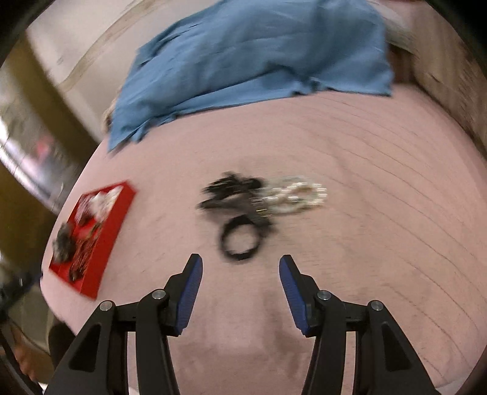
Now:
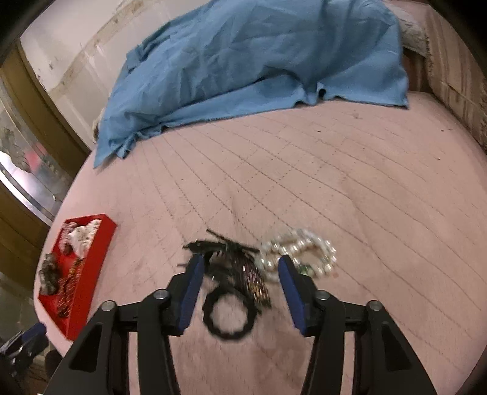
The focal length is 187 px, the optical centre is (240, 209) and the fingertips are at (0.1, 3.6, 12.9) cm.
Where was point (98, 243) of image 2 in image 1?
[118, 207]
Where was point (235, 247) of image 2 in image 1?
[245, 188]
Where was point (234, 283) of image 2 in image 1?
[244, 215]
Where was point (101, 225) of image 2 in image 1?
[122, 191]
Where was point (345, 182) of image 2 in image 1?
[334, 149]
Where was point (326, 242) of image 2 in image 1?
[318, 185]
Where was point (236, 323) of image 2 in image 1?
[245, 245]
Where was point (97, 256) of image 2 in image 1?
[117, 217]
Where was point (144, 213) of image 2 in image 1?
[162, 179]
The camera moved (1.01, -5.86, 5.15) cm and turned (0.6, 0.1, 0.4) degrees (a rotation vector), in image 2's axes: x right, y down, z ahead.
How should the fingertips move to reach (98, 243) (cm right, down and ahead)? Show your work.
In image 1: (118, 207)
Lens distortion: too large to triangulate
Depth by eye ≈ 24.2 cm
Right of the camera ≈ -23.8 cm
Down from the camera ≈ 5.7 cm
Offset = (right, down, depth) - fingertips = (-23.8, 5.7, 24.2) - (0.1, 3.6, 12.9) = (-23.9, 2.1, 11.3) cm
If I closed now, would that point be between the fingertips? no
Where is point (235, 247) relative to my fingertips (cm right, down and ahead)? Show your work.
In image 1: (245, 188)
Lens distortion: small
Without the rotation = (245, 188) rotated by (-0.6, -0.1, -0.4) degrees = (245, 190)
Shift in y = 190 - 247 = -57 px
Pixels from centre = 190 - 209 = -19 px
Depth = (focal length * move down - pixels from centre * move ahead) / shift = (187 * (-5.86) - (-19) * 5.15) / (-57) = (-1095.82 - (-97.85)) / (-57) = -997.97 / (-57) = 17.5 cm
Right of the camera = (x - centre x) * depth / focal length = (235 - 240) * 17.5 / 187 = -0.5 cm
Down from the camera = (y - centre y) * depth / focal length = (247 - 209) * 17.5 / 187 = 3.6 cm
Offset = (right, down, depth) - fingertips = (-0.5, 3.6, 17.5) - (0.1, 3.6, 12.9) = (-0.6, 0.0, 4.6) cm
If I closed now, would that point be between the fingertips? no
